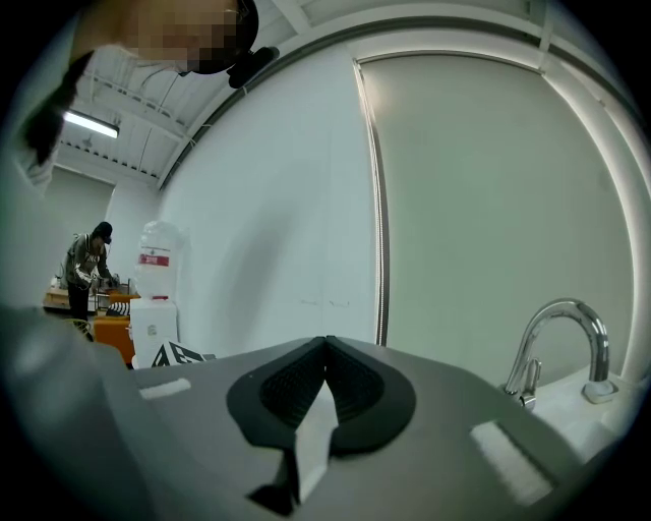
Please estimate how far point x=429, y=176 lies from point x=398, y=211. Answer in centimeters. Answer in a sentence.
It comes to 16 centimeters.
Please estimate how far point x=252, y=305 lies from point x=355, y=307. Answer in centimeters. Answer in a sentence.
It comes to 29 centimeters.
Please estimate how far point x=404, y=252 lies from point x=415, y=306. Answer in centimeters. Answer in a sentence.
It comes to 15 centimeters.
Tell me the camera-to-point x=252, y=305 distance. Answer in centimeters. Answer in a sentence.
The camera is 41 centimeters from point x=252, y=305.
